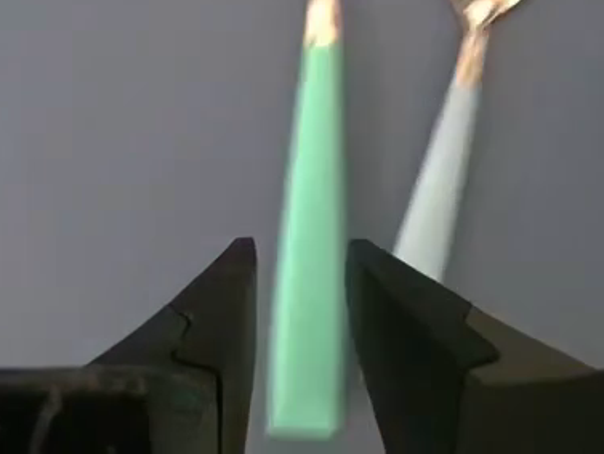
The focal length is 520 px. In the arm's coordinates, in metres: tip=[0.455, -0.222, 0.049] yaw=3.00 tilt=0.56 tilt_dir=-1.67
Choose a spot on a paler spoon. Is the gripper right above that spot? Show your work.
Paler spoon: at (438, 182)
Going straight down, the gripper lands at: (296, 266)
Error right in the picture ~ 0.042 m
Error up in the picture ~ 0.024 m
Picture right, in the arm's axes = (cos(yaw), sin(yaw)) = (cos(3.00), sin(3.00)) = (-0.990, 0.141)
Picture up, in the arm's axes = (-sin(yaw), cos(yaw)) = (-0.141, -0.990)
Move = error right * picture right + error up * picture up = 0.042 * (-0.990, 0.141) + 0.024 * (-0.141, -0.990) = (-0.045, -0.018) m
New position = tip + move = (0.455, -0.222) + (-0.045, -0.018) = (0.410, -0.240) m
Distance to move = sqrt((-0.045)**2 + (-0.018)**2) = 0.048 m
Lined up (within 0.02 m)? 0.048 >= 0.02, so no
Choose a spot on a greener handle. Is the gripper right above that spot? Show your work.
Greener handle: at (310, 198)
Going straight down, the gripper lands at: (296, 266)
Error right in the picture ~ 0.004 m
Error up in the picture ~ 0.019 m
Picture right, in the arm's axes = (cos(yaw), sin(yaw)) = (cos(3.00), sin(3.00)) = (-0.990, 0.141)
Picture up, in the arm's axes = (-sin(yaw), cos(yaw)) = (-0.141, -0.990)
Move = error right * picture right + error up * picture up = 0.004 * (-0.990, 0.141) + 0.019 * (-0.141, -0.990) = (-0.007, -0.018) m
New position = tip + move = (0.455, -0.222) + (-0.007, -0.018) = (0.448, -0.240) m
Distance to move = sqrt((-0.007)**2 + (-0.018)**2) = 0.019 m
Lined up (within 0.02 m)? 0.019 < 0.02, so yes
